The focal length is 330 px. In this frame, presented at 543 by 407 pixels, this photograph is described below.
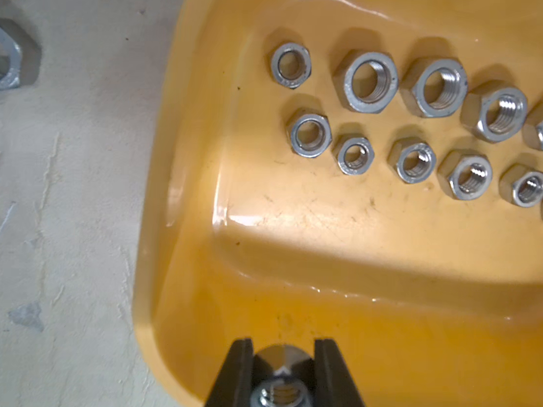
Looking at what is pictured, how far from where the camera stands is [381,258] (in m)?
0.180

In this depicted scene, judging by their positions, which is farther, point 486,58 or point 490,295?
point 490,295

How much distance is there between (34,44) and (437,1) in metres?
0.159

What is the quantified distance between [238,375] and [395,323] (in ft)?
0.429

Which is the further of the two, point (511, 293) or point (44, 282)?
point (511, 293)

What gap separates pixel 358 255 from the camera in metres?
0.178

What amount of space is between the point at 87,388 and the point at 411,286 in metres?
0.190

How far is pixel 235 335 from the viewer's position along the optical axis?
156 mm

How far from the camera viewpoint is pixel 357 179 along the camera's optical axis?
0.161 m

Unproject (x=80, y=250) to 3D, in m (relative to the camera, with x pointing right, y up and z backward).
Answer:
(-0.092, -0.020, -0.167)

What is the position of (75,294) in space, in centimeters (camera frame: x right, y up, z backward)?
(-9.8, -4.2, -17.6)

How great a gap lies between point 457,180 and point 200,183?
0.412 feet

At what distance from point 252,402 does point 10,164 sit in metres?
0.138

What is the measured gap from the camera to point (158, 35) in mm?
130

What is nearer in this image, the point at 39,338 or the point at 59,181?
the point at 59,181

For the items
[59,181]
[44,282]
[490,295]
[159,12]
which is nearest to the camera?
[159,12]

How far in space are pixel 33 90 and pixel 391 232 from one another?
0.576 feet

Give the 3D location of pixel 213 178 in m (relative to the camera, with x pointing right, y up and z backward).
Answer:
(-0.026, 0.012, -0.153)

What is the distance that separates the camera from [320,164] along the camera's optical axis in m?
0.156

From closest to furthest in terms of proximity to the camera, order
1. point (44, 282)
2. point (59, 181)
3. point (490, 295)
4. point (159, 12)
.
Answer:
1. point (159, 12)
2. point (59, 181)
3. point (44, 282)
4. point (490, 295)

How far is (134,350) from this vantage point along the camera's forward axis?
0.633 ft

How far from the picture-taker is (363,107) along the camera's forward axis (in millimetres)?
137

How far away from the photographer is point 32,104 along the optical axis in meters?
0.139
